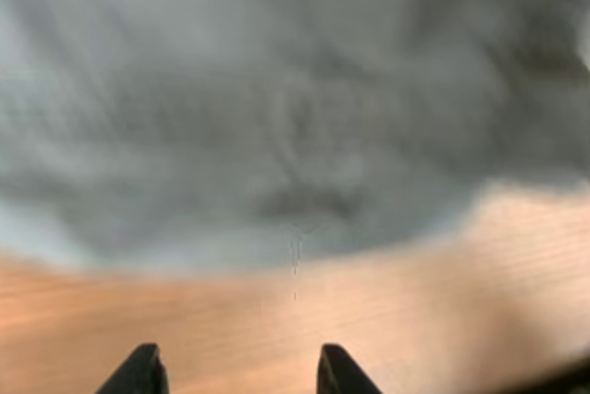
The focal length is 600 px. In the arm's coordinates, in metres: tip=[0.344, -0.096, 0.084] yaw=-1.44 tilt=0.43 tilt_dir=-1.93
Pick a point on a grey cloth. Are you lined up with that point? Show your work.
Grey cloth: at (83, 48)
Where the gripper would land: (113, 83)
Gap right in the image ~ -0.006 m
Gap up in the image ~ 0.012 m
Image right, in the arm's axes = (cos(yaw), sin(yaw)) = (cos(-1.44), sin(-1.44)) = (0.130, -0.991)
Image up, in the arm's axes = (-sin(yaw), cos(yaw)) = (0.991, 0.130)
Move = gap right * image right + gap up * image up = -0.006 * (0.130, -0.991) + 0.012 * (0.991, 0.130) = (0.011, 0.008) m
New position = tip + move = (0.344, -0.096) + (0.011, 0.008) = (0.355, -0.088) m
Length of the move = sqrt(0.011**2 + 0.008**2) = 0.014 m
Lined up (within 0.02 m)? 0.014 < 0.02, so yes
